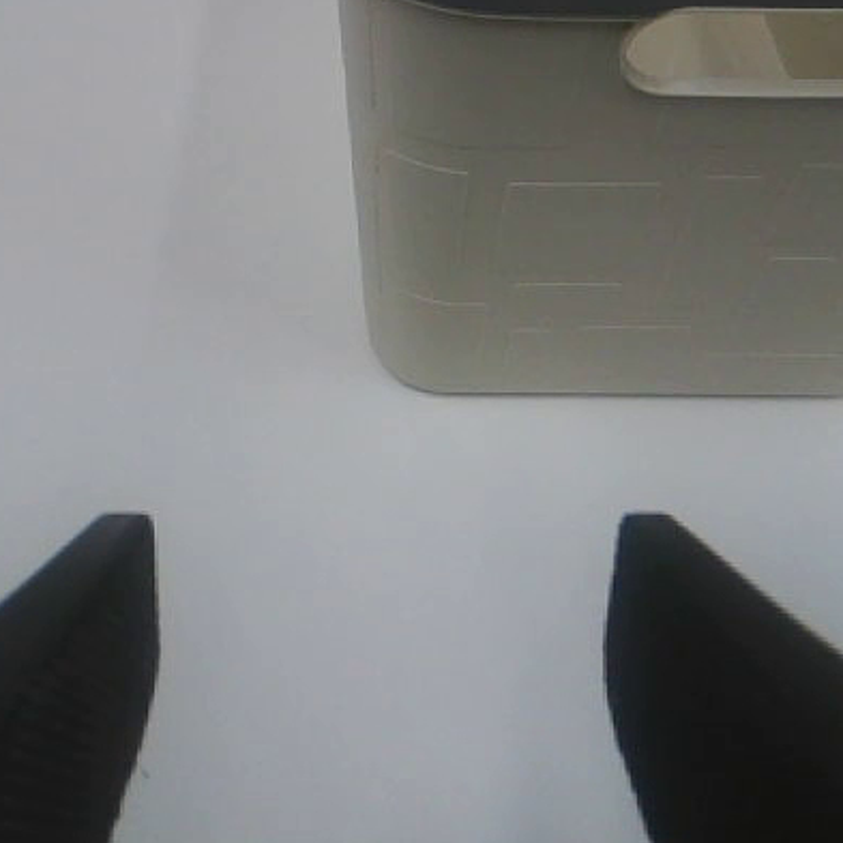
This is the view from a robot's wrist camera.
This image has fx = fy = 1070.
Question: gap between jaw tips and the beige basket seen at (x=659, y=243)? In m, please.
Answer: 0.199 m, roughly.

